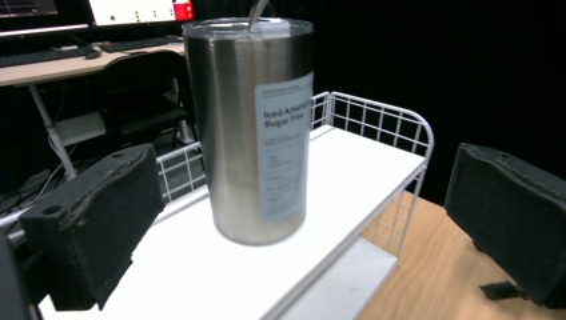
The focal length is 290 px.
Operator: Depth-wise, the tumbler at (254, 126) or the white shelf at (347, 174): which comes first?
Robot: The tumbler
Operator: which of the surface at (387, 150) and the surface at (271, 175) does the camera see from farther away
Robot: The surface at (387, 150)
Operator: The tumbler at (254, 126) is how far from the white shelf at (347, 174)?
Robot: 17.3cm
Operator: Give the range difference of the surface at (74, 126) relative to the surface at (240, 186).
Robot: 143.9cm
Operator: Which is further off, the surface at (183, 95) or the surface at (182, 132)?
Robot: The surface at (182, 132)
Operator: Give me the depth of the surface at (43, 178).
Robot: 186.0cm
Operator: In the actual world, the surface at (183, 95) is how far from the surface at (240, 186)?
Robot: 154.0cm
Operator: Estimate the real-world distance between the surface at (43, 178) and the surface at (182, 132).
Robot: 91.2cm
